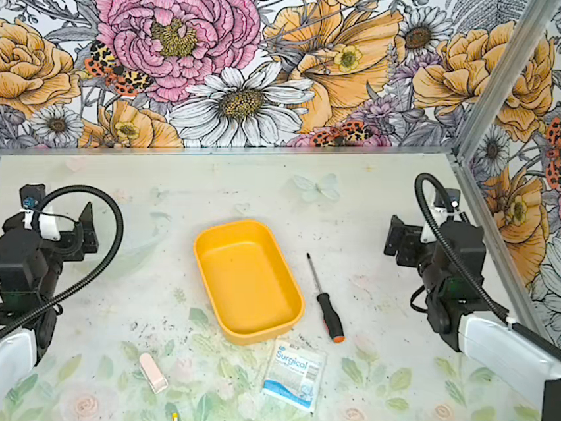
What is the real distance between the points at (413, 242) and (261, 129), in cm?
52.8
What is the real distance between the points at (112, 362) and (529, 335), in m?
0.647
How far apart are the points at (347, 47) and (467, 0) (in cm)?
23.9
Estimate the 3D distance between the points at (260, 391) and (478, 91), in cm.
84.1
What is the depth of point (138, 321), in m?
0.949
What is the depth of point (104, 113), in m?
1.194
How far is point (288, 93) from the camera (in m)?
1.145
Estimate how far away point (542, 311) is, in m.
1.003
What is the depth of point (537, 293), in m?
1.014
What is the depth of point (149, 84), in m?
1.126
